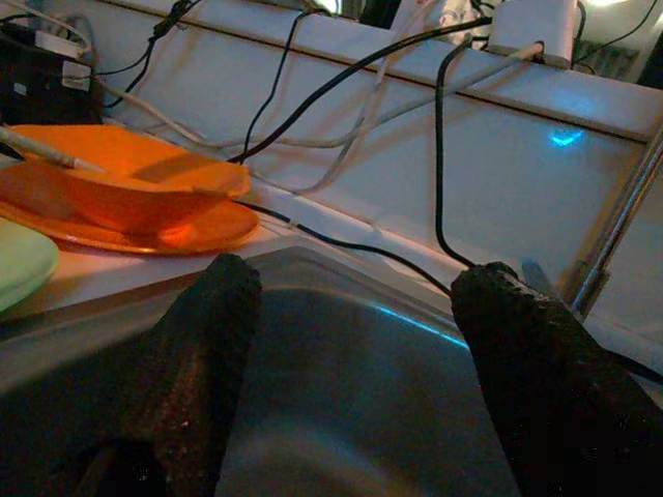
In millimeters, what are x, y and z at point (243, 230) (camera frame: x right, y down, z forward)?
(-84, -14, 404)

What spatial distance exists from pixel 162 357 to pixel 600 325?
44.0 centimetres

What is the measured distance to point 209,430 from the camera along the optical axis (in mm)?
64

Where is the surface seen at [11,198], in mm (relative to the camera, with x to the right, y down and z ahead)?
(-248, -37, 322)

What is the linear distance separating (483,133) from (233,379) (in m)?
0.397

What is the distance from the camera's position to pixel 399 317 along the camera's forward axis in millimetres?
380

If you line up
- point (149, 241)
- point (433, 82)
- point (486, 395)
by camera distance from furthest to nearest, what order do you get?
point (433, 82)
point (149, 241)
point (486, 395)

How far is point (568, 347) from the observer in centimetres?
6.7

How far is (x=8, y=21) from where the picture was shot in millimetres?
625

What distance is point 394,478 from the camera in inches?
15.08

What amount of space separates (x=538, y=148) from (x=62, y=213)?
42.2 centimetres

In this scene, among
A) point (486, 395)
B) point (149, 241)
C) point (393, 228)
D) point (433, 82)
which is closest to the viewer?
point (486, 395)

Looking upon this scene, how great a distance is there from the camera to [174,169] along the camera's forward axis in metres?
0.440

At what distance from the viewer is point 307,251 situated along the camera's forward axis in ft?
1.451

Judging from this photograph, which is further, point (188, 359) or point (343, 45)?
point (343, 45)

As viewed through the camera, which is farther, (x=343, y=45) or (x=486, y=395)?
(x=343, y=45)

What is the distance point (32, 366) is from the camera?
0.193 meters

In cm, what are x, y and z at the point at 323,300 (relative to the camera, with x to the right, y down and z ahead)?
(-0.7, 5.1, 38.2)

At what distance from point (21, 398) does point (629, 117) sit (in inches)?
17.90

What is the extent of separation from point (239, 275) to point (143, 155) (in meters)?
0.403

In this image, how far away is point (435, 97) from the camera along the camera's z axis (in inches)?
13.91

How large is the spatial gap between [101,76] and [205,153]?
0.260 meters

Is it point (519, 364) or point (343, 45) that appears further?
point (343, 45)
